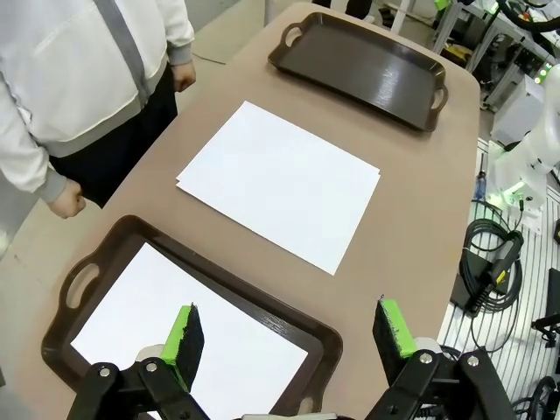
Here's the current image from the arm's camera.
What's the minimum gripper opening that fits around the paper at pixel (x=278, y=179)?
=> 30 centimeters
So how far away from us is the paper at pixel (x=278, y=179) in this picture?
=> 54 centimeters
